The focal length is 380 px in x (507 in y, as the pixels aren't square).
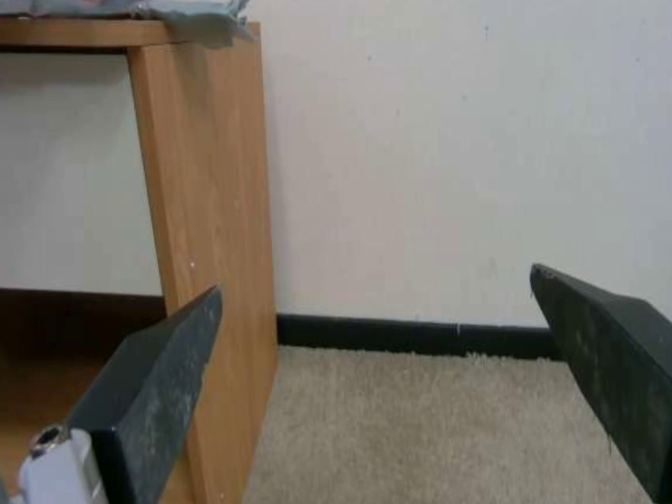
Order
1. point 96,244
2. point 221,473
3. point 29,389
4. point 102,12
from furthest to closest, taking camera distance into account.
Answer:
point 29,389 → point 221,473 → point 96,244 → point 102,12

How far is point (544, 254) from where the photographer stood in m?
0.71

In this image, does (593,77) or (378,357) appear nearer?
(593,77)

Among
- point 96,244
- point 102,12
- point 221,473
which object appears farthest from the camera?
point 221,473

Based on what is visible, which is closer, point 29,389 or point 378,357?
point 29,389

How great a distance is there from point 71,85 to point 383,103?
1.487ft

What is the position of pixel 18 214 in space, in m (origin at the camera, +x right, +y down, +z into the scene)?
(-0.276, -0.025, 0.338)

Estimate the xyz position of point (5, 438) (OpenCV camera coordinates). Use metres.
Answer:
(-0.427, 0.182, 0.506)

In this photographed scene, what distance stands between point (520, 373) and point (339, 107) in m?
0.51

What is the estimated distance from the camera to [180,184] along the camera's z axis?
0.34 meters

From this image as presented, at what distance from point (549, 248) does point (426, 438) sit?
14.08 inches

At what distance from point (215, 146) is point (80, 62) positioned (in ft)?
0.47

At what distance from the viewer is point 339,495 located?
52.8cm

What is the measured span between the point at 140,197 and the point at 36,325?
50.2cm

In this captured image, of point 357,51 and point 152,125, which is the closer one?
point 152,125

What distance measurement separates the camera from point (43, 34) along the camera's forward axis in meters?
0.26

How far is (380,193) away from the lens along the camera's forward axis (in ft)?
2.26

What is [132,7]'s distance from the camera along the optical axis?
0.29m

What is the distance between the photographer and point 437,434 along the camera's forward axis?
0.61 meters

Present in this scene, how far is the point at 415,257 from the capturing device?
72.7 centimetres

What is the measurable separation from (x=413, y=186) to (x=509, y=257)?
0.22m

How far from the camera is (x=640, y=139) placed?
632mm

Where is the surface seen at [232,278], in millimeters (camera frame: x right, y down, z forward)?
(-126, 24, 470)
